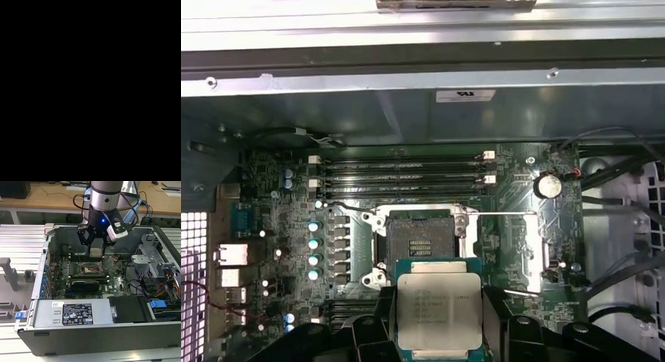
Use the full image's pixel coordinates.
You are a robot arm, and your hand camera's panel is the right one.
Query: How far into the scene is the cpu @ (438, 309), counting from the camera? (Unit: inches) Tell me briefly.
Result: 6 inches or so.
Query: Please compare the point at (511, 114) and the point at (224, 300) and say which is nearer to the camera. Tell me briefly.
Result: The point at (511, 114), I think.
Query: is the point at (322, 265) further away than 5 inches from cam
Result: yep
Query: Estimate the camera's range to the point at (380, 184). (Unit: inches) Tell me briefly.
Result: 10 inches, roughly.
Query: If I'm looking through this camera, how far away is the point at (424, 233)? (Unit: inches) Tell me briefly.
Result: Close to 10 inches.
